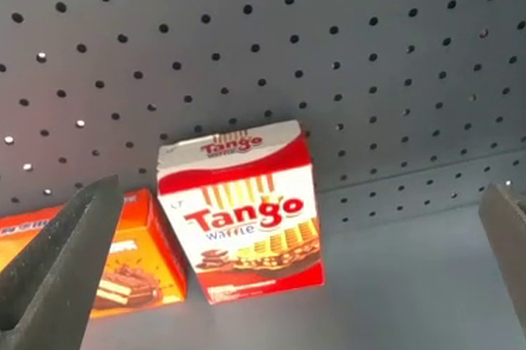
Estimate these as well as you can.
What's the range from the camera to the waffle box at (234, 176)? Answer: 11.4 in.
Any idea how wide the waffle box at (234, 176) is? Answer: 3.8 in.
